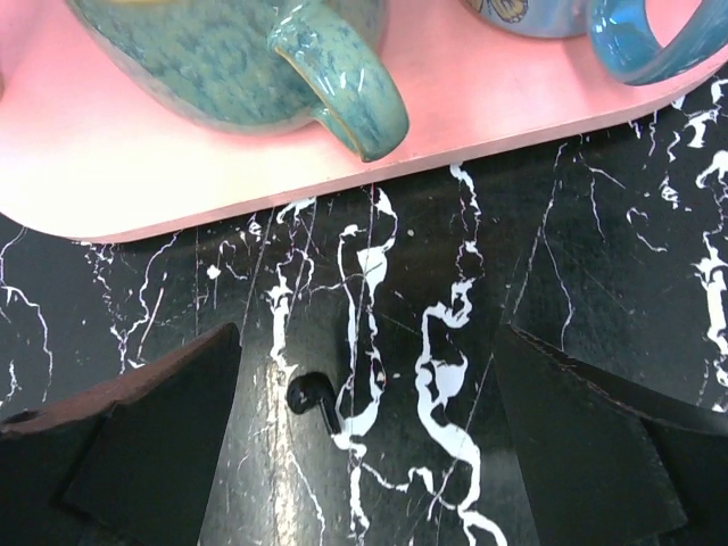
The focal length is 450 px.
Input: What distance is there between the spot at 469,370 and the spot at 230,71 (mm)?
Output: Approximately 148 mm.
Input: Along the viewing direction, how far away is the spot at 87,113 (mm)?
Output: Roughly 209 mm.
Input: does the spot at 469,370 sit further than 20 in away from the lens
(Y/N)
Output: N
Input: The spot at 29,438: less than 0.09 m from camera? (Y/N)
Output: Y
